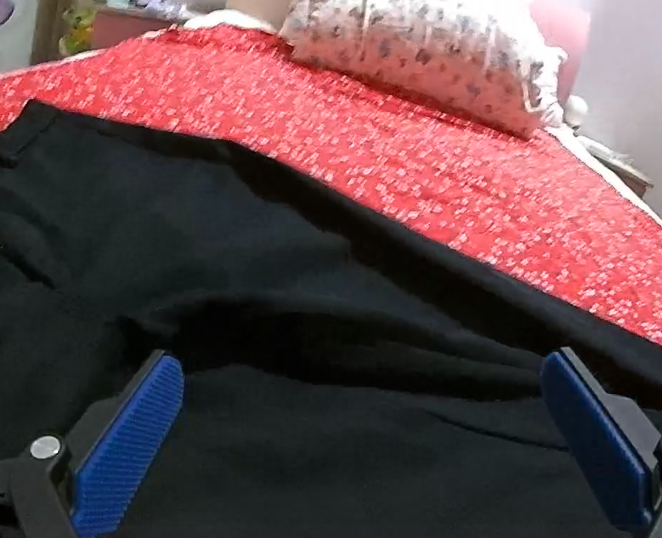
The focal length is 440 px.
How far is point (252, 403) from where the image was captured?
0.196m

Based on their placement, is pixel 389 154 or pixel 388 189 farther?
pixel 389 154

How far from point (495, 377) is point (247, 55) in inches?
38.41

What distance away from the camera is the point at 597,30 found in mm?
1494

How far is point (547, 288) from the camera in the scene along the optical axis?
1.323 feet

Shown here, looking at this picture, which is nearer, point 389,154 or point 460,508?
point 460,508

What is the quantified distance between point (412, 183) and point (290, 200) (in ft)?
0.763

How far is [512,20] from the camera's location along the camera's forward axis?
974mm

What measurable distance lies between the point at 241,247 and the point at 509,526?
0.220 m

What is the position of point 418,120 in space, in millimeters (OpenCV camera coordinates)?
(187, -318, 887)

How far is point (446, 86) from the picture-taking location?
101.3cm

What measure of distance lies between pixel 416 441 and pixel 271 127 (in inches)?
19.08

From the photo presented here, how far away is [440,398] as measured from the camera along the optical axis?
235 mm

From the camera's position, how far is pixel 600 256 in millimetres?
531

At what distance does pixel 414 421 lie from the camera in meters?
0.216

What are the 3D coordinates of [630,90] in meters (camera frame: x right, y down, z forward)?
(1.435, -0.841, 1.603)

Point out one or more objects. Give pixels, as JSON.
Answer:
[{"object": "pants", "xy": [295, 281]}]

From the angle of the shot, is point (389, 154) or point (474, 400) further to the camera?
point (389, 154)
